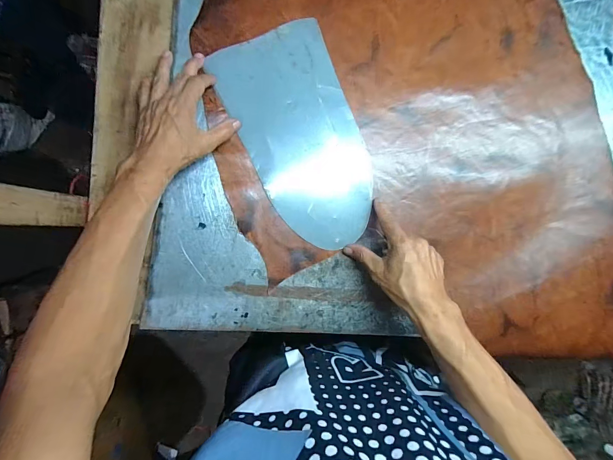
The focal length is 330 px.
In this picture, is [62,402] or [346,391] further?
[346,391]

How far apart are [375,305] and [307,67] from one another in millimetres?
344

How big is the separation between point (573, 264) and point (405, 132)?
1.030 ft

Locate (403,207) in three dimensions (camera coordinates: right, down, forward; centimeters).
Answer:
(13.8, -3.2, 46.4)

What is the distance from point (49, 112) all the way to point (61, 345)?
4.375ft

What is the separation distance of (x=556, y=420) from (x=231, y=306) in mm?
1704

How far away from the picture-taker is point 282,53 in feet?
1.475

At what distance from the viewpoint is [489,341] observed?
0.469 m

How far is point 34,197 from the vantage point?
33.3 centimetres

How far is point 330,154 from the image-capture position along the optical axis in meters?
0.455

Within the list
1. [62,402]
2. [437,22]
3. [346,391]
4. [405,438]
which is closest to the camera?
[62,402]

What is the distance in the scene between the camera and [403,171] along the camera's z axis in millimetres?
466

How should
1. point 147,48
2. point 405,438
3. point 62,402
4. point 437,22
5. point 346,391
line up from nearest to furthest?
point 62,402
point 405,438
point 346,391
point 147,48
point 437,22

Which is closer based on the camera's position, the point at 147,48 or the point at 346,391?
the point at 346,391

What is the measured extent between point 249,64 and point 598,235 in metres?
0.563

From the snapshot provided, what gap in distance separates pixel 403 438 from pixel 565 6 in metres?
0.657

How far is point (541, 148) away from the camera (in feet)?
1.612

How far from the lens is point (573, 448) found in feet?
4.621

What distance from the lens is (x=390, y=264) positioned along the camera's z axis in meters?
0.393

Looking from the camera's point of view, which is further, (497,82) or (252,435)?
(497,82)

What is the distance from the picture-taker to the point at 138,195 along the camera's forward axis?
341 mm

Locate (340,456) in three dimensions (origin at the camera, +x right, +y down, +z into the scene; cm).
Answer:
(2.6, 17.1, 24.6)

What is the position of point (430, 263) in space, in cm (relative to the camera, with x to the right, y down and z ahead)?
(14.9, 4.1, 39.3)
